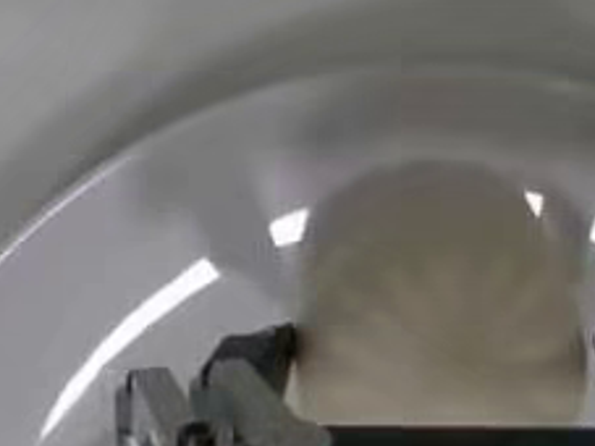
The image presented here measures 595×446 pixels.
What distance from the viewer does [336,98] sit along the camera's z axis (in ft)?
0.705

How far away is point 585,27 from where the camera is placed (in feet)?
0.787

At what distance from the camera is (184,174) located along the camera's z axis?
0.220m

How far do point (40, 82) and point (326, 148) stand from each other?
0.086 meters

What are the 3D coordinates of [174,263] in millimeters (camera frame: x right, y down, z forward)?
(-31, 10, 230)

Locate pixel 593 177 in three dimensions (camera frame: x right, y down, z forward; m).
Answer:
(0.080, -0.012, 0.223)

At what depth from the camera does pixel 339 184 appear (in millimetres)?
224

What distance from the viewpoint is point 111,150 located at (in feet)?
0.817

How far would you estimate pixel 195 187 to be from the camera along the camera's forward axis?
0.222m

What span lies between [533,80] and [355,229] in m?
0.062

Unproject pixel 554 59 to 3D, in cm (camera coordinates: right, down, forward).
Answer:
(7.5, -4.8, 24.1)

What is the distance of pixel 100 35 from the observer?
0.807 ft

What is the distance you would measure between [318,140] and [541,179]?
6.1 centimetres

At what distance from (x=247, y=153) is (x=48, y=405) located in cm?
8.5

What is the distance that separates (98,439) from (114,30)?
0.112m

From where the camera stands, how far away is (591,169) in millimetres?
222

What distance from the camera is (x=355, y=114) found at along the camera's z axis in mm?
217
